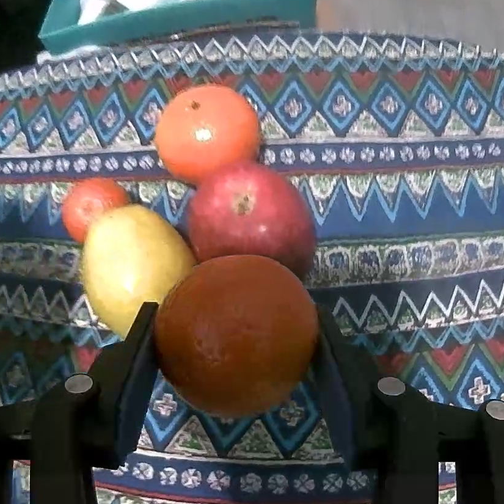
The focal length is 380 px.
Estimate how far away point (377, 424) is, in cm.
6.7
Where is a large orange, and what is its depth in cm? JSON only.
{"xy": [238, 325], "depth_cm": 8.9}
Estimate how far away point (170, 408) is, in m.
0.19
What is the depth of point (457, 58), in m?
0.25
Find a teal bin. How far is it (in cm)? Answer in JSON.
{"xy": [289, 2], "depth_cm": 38.3}
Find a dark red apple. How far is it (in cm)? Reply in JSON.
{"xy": [245, 209], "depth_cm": 18.2}
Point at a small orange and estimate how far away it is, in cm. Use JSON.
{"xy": [208, 129], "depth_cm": 21.0}
